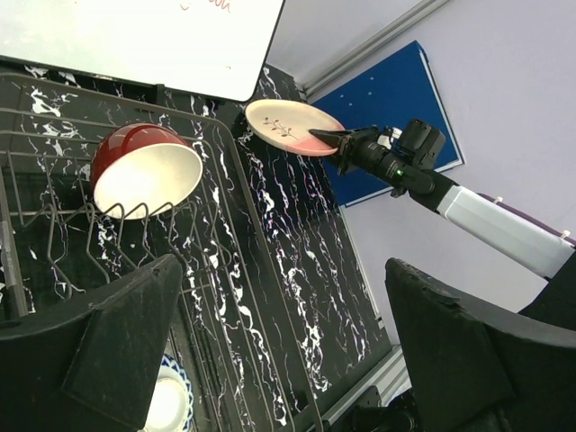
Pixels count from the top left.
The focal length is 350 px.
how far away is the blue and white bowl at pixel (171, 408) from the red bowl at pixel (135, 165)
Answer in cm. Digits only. 22.6
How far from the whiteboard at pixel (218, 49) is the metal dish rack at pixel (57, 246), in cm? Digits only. 36.6
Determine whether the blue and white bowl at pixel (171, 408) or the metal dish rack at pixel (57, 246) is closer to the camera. blue and white bowl
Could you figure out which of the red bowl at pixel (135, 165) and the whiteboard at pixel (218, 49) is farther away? whiteboard
